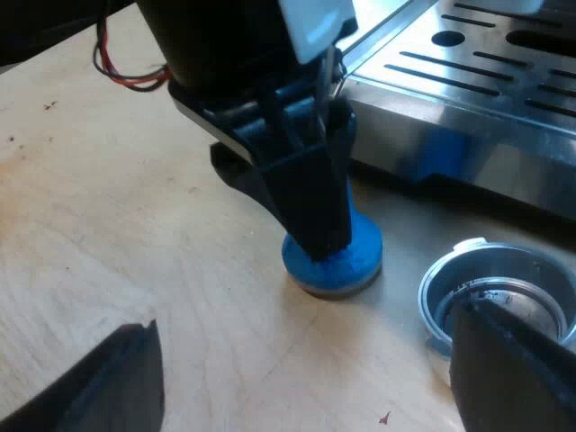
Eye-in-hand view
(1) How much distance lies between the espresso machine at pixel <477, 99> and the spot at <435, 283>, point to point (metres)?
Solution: Best guess: 0.103 m.
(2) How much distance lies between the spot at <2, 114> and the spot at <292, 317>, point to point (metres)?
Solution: Best guess: 0.338 m.
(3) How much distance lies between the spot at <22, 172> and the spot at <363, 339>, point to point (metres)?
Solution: Best guess: 0.281 m.
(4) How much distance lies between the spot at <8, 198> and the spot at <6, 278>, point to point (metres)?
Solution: Best guess: 0.079 m.
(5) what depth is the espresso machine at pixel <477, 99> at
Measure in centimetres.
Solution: It's about 27.3 cm away.
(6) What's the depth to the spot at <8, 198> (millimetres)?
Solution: Estimated at 374 mm.
